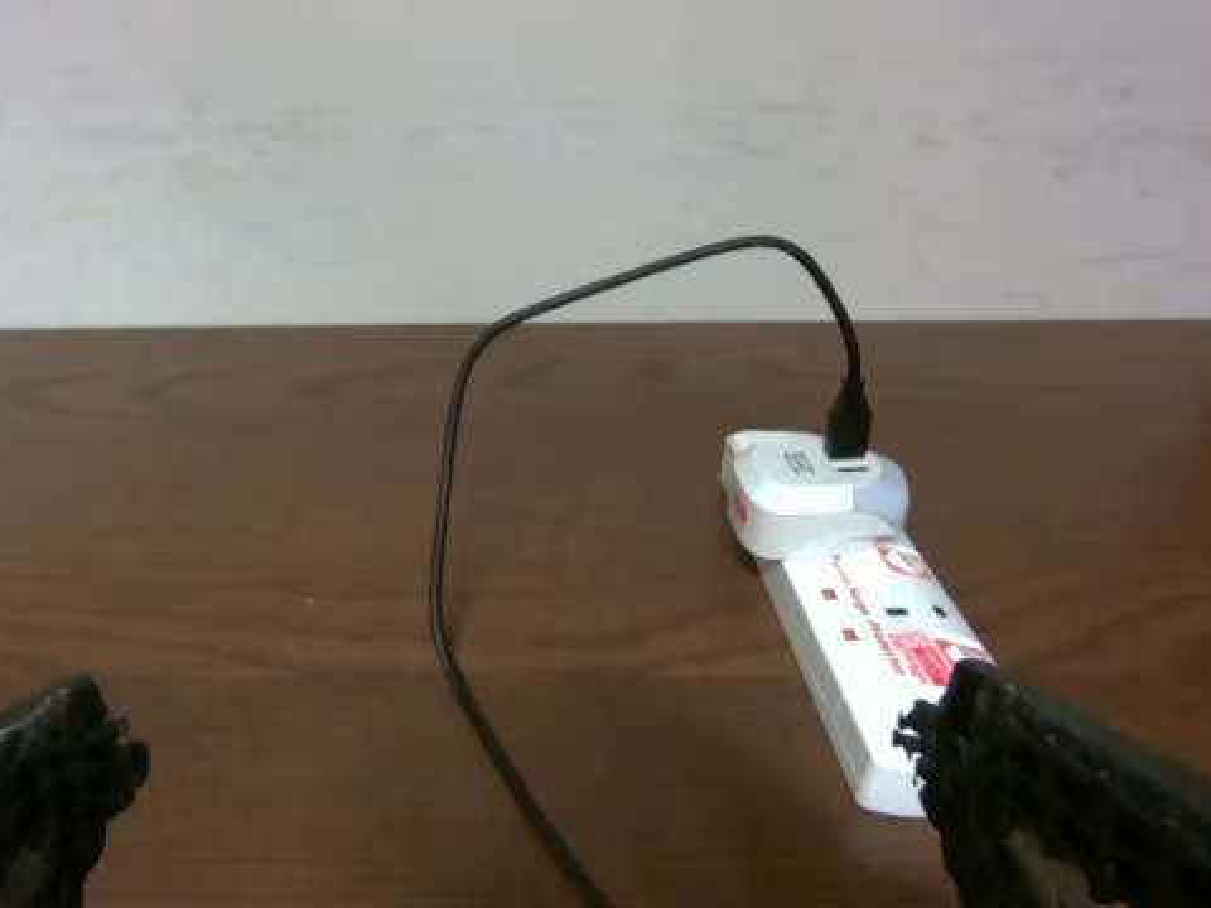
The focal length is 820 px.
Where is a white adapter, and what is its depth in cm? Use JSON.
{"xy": [881, 639], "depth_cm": 29.5}
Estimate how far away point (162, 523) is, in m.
0.403
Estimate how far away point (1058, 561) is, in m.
0.375
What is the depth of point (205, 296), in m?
0.605
